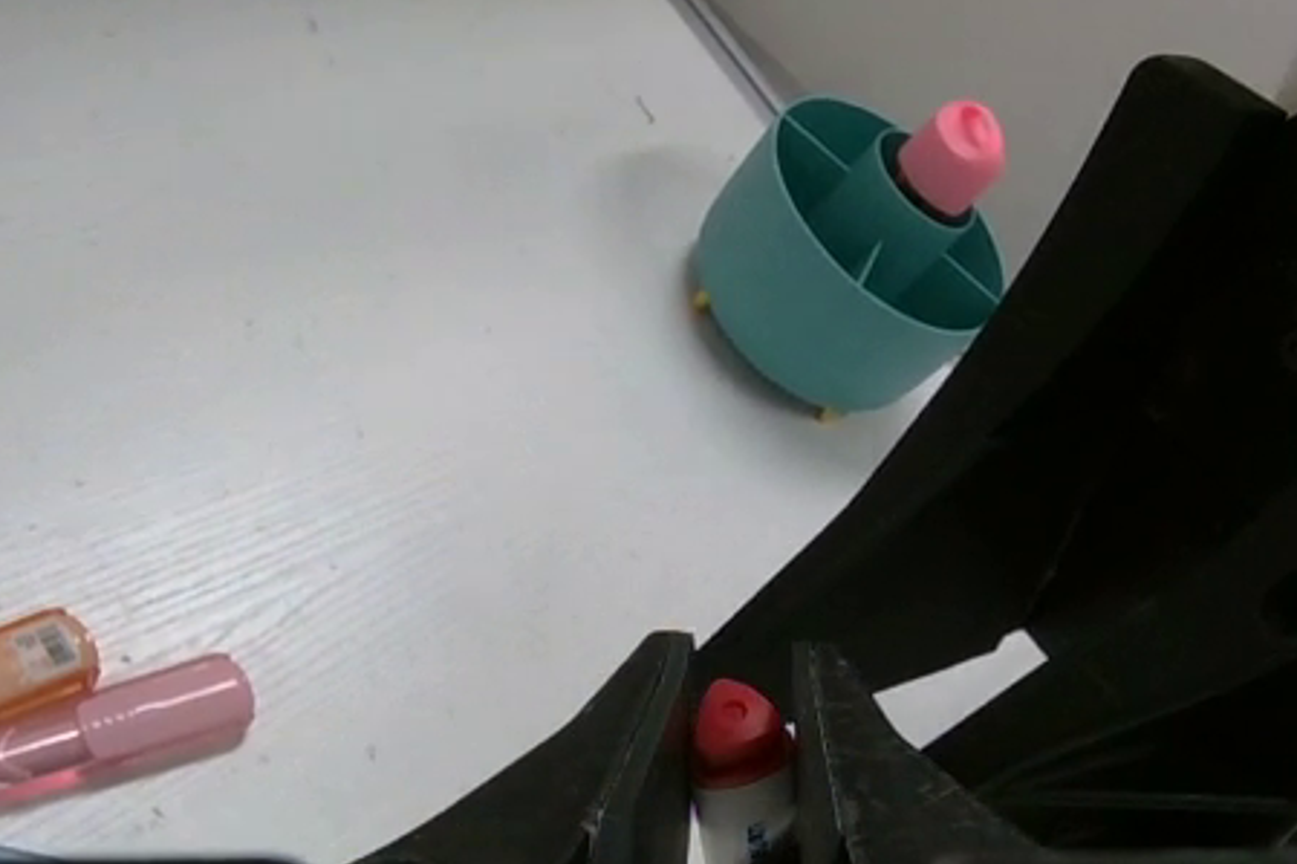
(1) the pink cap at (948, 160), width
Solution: Around 1.9 in, I'd say.
